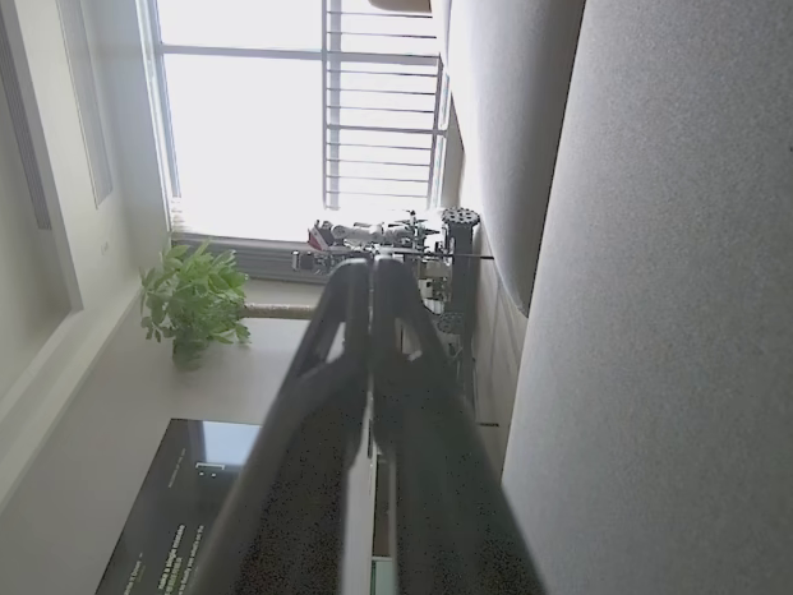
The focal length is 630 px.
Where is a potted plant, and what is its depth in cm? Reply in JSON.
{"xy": [193, 286], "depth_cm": 398.5}
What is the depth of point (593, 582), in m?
0.323
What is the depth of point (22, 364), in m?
3.567
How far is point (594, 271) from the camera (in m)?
0.340
